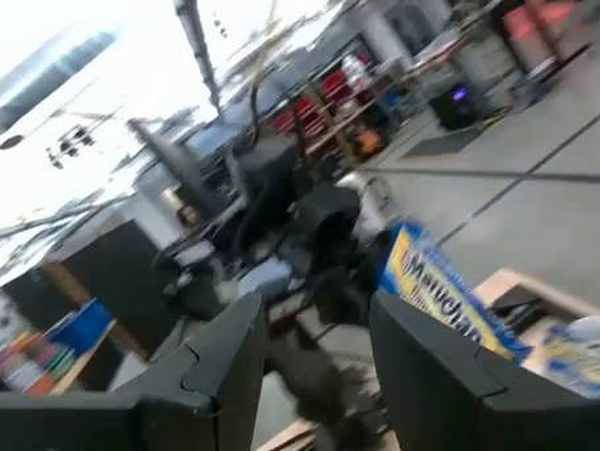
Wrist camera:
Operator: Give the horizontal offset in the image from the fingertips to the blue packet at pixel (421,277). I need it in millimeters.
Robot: That's 92 mm right.
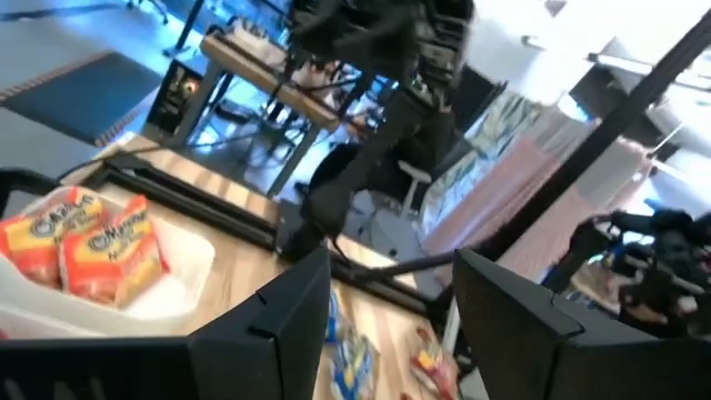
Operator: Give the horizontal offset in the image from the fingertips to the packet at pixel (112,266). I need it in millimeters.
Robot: That's 279 mm left.
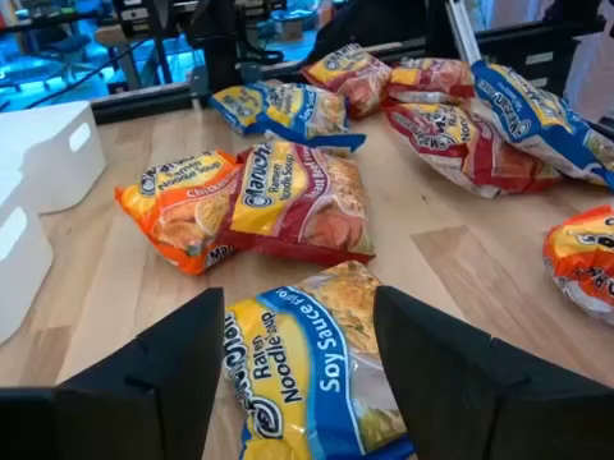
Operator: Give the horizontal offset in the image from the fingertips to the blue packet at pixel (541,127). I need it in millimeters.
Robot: That's 203 mm right.
